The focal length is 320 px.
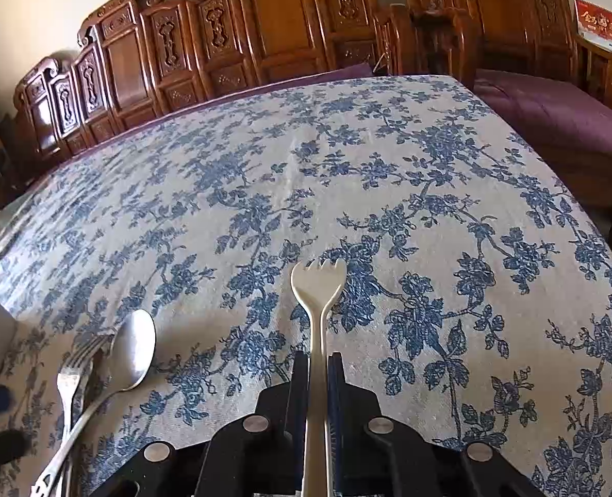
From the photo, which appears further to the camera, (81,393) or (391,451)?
(81,393)

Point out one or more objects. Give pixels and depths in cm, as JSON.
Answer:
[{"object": "white fork", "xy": [318, 298], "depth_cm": 13.8}]

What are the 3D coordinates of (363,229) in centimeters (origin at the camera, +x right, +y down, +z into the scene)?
(3.8, -1.3, 20.9)

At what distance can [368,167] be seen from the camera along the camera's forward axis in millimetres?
265

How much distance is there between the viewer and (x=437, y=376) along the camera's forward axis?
0.417 ft

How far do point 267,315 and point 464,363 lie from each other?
0.350ft

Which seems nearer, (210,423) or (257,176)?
(210,423)

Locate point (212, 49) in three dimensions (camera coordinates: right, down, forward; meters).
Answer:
(-0.364, -0.785, 1.028)

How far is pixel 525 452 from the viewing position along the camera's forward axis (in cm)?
8.9

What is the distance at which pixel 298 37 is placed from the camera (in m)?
0.974

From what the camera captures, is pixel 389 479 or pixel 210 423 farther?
pixel 210 423

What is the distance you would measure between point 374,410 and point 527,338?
0.100 m

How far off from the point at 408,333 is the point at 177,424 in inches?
5.00

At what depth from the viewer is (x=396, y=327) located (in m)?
0.151

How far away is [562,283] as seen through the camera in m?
0.143

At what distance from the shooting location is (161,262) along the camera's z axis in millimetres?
233

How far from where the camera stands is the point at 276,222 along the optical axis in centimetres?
23.3

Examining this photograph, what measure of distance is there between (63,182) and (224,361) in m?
0.652
